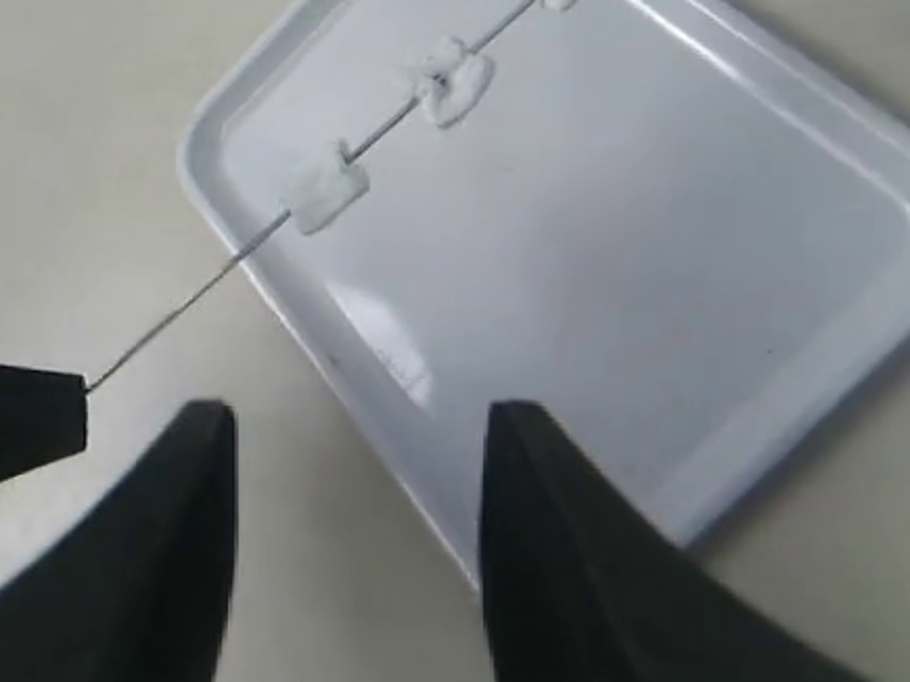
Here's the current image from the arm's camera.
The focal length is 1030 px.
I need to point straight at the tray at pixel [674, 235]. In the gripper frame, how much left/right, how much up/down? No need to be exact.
The gripper should go 0.11m right and 0.06m down.

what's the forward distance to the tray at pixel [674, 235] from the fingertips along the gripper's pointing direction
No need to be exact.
0.21m.

